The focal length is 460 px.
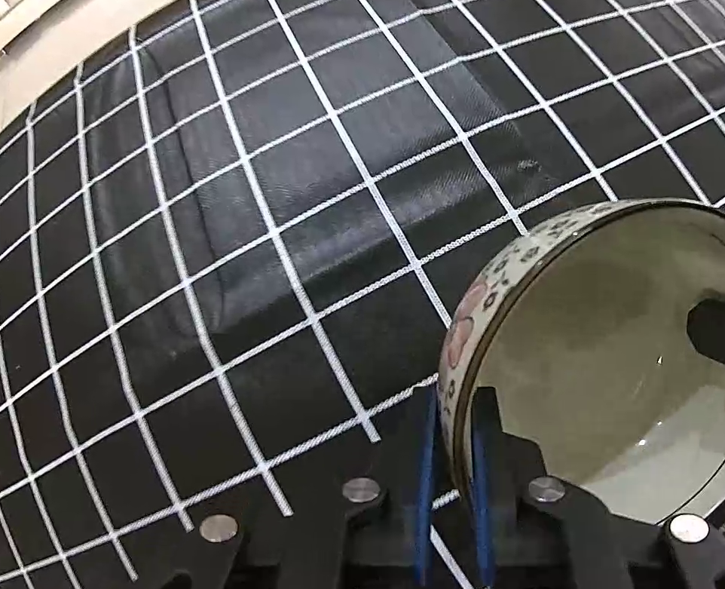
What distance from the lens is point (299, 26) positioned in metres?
0.254

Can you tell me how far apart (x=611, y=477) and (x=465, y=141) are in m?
0.168

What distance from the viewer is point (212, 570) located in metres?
0.061

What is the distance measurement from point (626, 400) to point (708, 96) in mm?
213

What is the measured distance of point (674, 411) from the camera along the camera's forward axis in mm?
130

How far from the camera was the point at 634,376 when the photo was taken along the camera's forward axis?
0.139 meters

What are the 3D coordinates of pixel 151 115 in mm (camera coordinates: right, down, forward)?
(-136, -108, 253)

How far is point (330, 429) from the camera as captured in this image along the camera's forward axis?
0.194m

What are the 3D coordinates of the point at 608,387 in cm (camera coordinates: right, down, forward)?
(8.4, 3.3, 14.1)

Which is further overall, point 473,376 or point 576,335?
point 576,335

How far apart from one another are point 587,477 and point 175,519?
7.23 inches

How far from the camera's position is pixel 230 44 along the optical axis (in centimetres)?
25.9

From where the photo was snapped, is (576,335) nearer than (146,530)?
Yes

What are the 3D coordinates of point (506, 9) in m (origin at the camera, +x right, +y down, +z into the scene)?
(0.082, -0.179, 0.239)

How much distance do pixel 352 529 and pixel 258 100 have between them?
0.233m

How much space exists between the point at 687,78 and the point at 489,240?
18.0 cm

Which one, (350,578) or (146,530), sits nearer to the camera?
(350,578)

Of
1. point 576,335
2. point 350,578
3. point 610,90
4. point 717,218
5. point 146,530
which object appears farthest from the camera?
point 610,90

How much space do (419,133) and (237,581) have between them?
21.0cm

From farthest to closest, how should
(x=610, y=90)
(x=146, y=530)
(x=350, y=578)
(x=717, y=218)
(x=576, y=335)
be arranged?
(x=610, y=90) → (x=146, y=530) → (x=576, y=335) → (x=717, y=218) → (x=350, y=578)

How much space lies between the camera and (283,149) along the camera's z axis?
231 mm

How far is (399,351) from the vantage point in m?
0.198

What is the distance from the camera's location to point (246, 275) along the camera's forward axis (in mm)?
216
